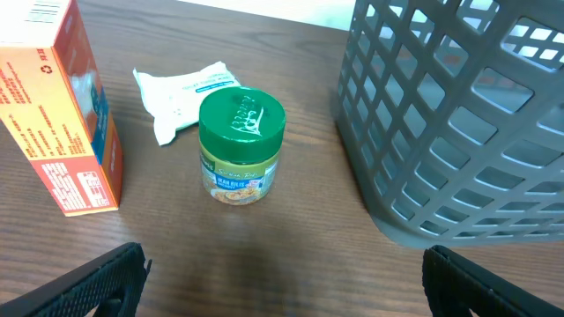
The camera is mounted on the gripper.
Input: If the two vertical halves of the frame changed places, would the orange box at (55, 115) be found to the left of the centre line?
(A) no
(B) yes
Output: (A) no
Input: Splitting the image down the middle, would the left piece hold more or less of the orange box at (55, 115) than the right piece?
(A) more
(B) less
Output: (A) more
